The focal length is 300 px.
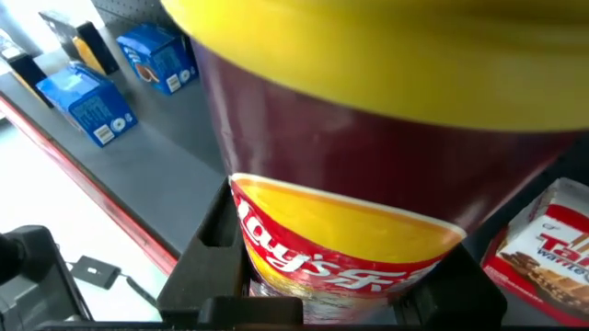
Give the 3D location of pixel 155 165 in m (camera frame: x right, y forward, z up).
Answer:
(-0.229, 0.497, -0.002)

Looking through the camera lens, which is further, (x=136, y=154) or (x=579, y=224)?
(x=136, y=154)

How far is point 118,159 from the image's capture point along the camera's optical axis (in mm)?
521

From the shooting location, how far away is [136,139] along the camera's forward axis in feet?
1.789

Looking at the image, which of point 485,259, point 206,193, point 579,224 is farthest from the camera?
point 206,193

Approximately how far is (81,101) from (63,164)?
0.135 m

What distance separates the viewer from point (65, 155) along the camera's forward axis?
52.9cm

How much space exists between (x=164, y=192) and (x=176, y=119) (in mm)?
168

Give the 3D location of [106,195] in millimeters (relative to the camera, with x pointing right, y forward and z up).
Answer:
(-293, 468, -48)

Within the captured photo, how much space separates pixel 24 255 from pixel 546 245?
652 millimetres

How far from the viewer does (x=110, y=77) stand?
2.144 feet

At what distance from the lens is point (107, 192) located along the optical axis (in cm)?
47.2

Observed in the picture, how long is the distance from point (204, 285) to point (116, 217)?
451 mm

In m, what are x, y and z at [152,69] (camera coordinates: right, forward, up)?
(-0.267, 0.567, 0.181)

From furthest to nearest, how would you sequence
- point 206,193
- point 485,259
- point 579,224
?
point 206,193
point 485,259
point 579,224

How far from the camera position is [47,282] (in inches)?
17.33

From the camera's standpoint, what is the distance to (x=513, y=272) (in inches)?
11.68

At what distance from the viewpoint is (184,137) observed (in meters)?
0.530

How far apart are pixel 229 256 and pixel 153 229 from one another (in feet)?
1.263

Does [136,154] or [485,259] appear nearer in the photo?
[485,259]

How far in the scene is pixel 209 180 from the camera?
463 mm

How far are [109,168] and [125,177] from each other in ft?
0.151

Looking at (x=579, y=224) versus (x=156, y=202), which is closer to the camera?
(x=579, y=224)
